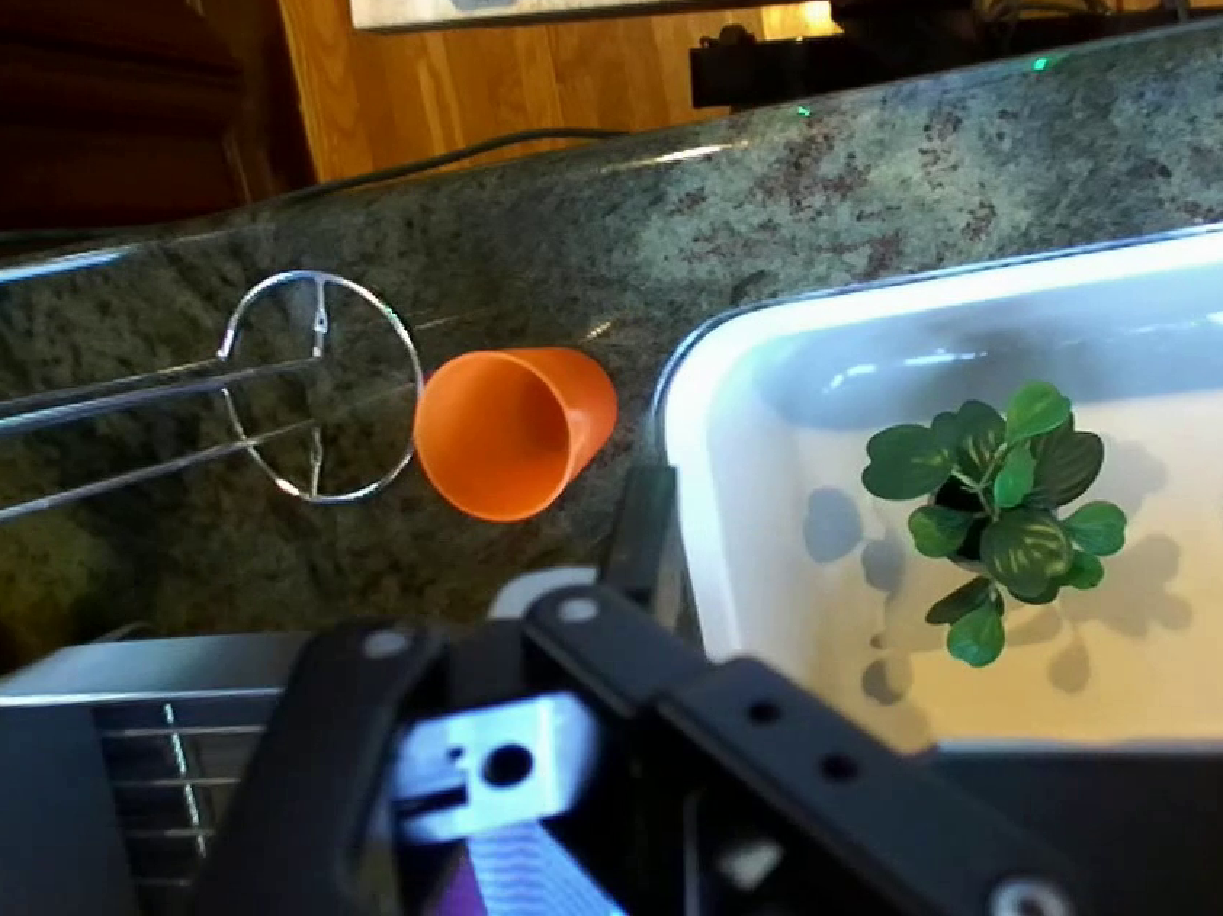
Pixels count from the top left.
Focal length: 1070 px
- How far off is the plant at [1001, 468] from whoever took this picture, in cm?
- approx. 57.9 centimetres
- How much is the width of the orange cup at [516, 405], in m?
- approx. 0.088 metres
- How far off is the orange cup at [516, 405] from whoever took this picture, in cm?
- approx. 52.3 centimetres
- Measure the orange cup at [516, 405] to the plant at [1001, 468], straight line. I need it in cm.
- approx. 25.9 centimetres
